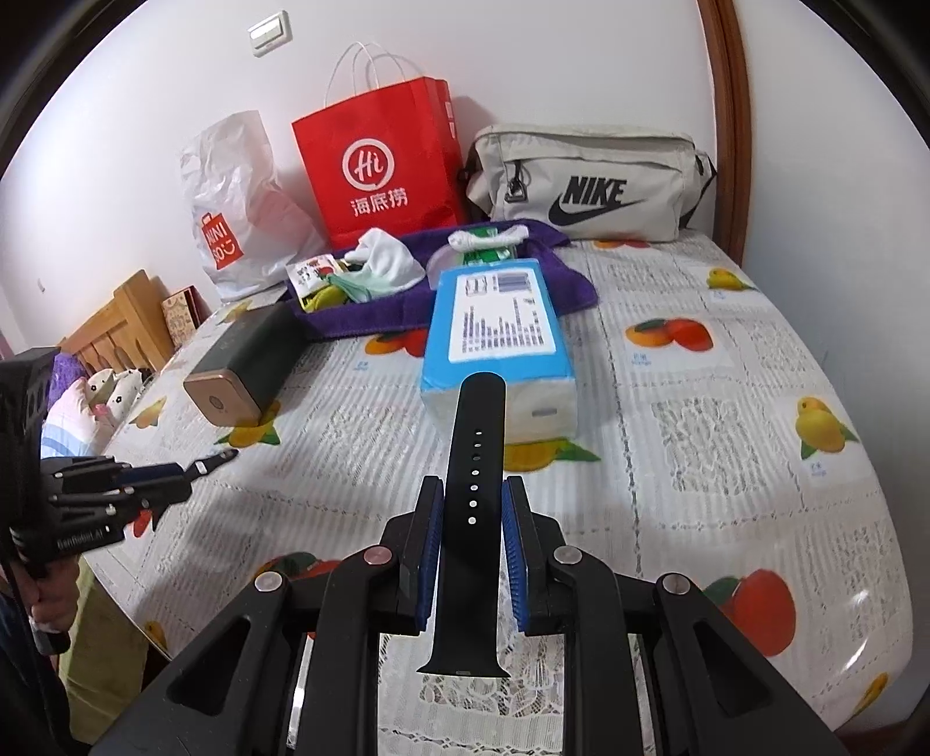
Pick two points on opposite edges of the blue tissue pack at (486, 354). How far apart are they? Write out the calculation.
Real size ≈ 8.8 cm
Edges: (422, 362), (567, 345)
Apparent size = √((567 - 422)² + (362 - 345)²) = 146 px
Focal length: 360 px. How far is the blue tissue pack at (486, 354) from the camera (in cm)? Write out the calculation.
Depth = focal length · real size / apparent size = 360 · 8.8 / 146 = 21.7 cm
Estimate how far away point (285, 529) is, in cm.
20.7
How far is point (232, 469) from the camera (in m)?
0.251
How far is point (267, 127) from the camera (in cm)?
46.7
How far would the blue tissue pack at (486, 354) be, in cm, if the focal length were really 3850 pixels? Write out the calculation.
Depth = focal length · real size / apparent size = 3850 · 8.8 / 146 = 232.1 cm
